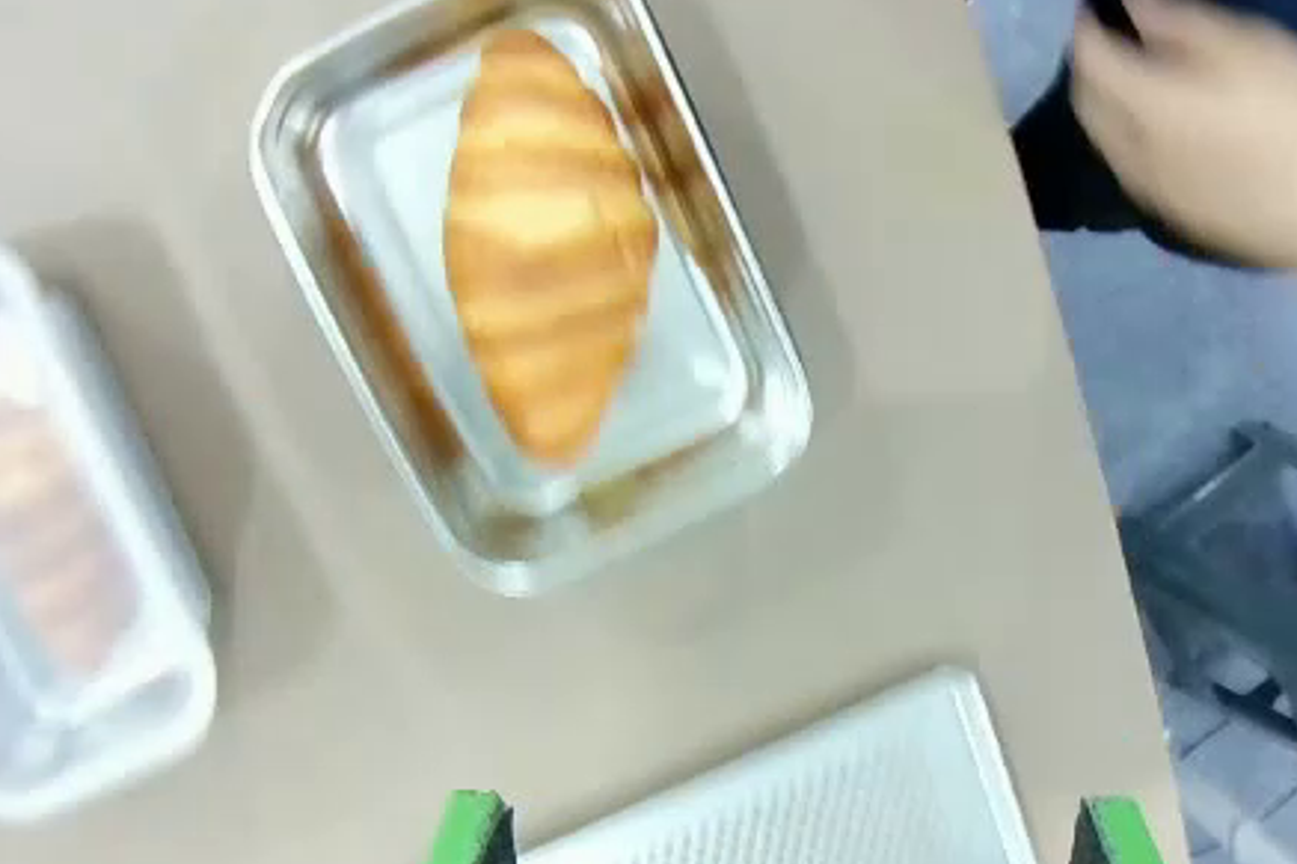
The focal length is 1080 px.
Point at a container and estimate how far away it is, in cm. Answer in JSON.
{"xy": [22, 577], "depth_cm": 31.5}
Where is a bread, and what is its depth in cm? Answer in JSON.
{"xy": [547, 215], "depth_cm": 31.4}
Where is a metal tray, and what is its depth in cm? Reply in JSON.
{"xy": [351, 149], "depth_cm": 33.3}
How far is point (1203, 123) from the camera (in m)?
0.34
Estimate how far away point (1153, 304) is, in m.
1.40
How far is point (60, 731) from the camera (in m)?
0.35
